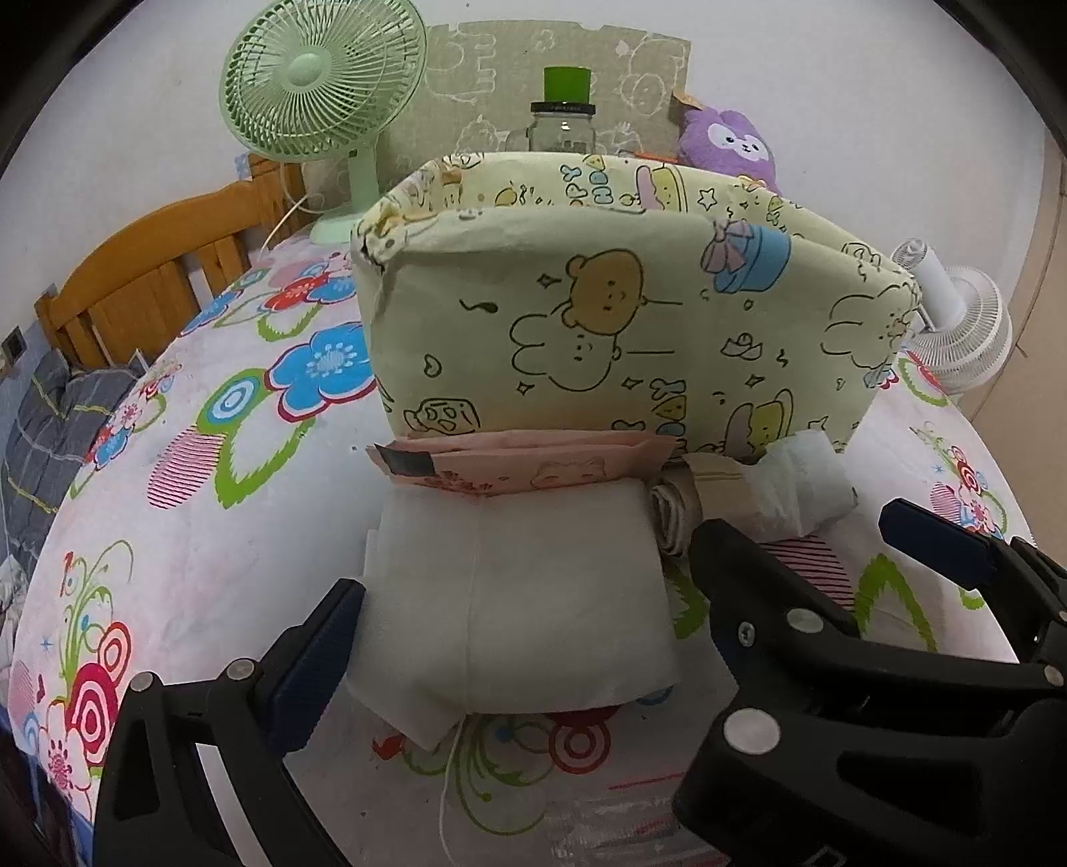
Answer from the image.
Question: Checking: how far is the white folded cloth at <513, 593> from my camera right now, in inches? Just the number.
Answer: 4.0

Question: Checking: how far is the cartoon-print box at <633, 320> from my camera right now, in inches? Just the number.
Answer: 3.9

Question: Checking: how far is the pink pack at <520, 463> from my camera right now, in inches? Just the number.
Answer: 4.8

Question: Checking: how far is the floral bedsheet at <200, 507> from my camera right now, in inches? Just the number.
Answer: 5.6

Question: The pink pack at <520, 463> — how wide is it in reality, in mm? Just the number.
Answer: 19

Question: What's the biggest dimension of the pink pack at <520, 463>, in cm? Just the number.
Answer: 9.3

